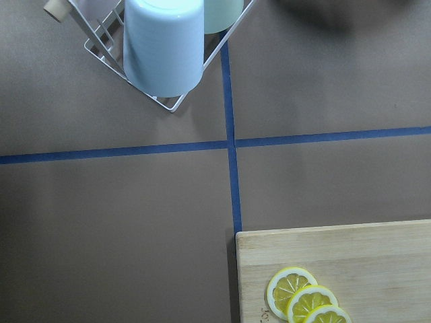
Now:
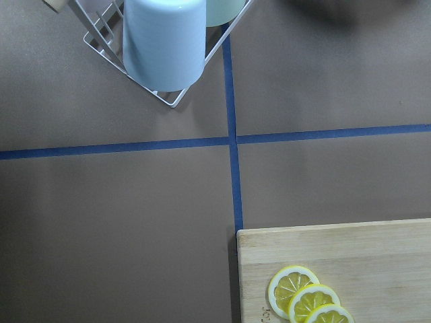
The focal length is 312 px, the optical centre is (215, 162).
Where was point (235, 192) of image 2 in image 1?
[234, 195]
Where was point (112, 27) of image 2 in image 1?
[113, 34]
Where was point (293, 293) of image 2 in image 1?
[292, 294]
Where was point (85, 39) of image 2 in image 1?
[85, 46]
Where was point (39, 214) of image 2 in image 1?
[40, 218]
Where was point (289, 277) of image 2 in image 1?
[287, 278]
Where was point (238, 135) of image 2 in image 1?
[236, 139]
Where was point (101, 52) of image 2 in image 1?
[101, 58]
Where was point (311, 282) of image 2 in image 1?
[309, 283]
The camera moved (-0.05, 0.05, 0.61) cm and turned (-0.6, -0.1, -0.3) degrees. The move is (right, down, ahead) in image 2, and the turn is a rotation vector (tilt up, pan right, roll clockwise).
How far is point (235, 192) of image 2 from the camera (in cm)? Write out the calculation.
Same point in image 1: (234, 195)
Lens distortion: small
Corrected for the turn = (234, 195) rotated by (0.6, 0.1, 0.3) degrees = (234, 192)
Shift in x = 234 − 235 = -1 px, too small to triangulate
Estimated depth ≈ 36.9 cm
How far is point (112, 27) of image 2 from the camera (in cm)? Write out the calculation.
Same point in image 1: (113, 34)
Lens distortion: small
Corrected for the turn = (113, 34) rotated by (0.6, 0.1, 0.3) degrees = (114, 30)
Shift in y = 30 − 27 = 3 px, too small to triangulate
Estimated depth ≈ 37.6 cm
